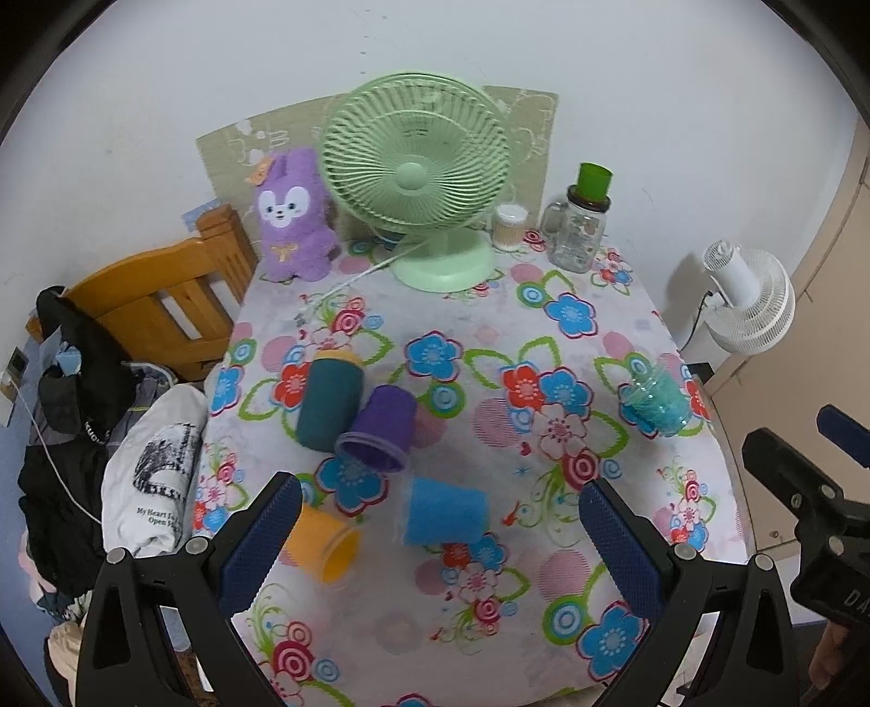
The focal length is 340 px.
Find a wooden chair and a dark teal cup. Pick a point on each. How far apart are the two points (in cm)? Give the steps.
Wooden chair: pixel (158, 305), depth ≈ 58.4 cm
Dark teal cup: pixel (328, 404), depth ≈ 34.6 cm
Offset in the image plane ≈ 59.5 cm
Depth offset = 58.4 - 34.6 = 23.8 cm
Distance = √(offset in the image plane² + depth offset²) = √(59.5² + 23.8²) = 64.1 cm
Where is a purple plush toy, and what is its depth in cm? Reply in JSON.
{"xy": [294, 218], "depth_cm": 44.3}
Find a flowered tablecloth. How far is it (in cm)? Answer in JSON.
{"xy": [571, 544], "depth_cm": 30.7}
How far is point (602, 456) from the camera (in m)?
0.36
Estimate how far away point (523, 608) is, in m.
0.27
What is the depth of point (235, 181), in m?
0.44
